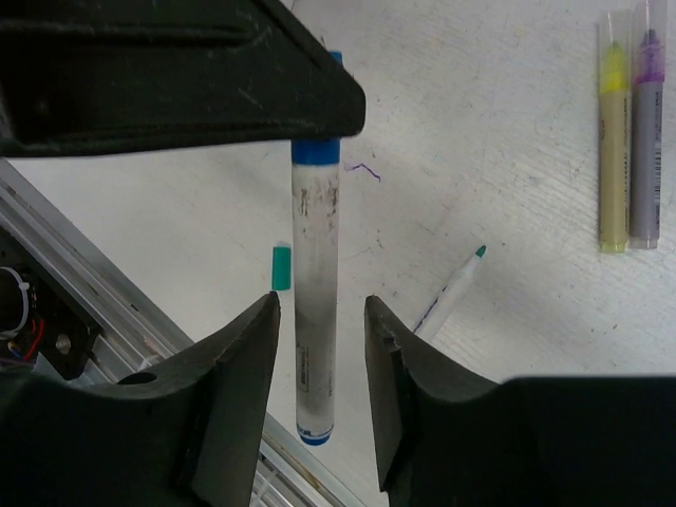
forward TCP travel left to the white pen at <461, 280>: 65 mm
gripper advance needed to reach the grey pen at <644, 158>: 83 mm
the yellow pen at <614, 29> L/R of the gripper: Right
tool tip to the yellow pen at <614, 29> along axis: 142 mm
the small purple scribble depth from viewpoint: 270 mm
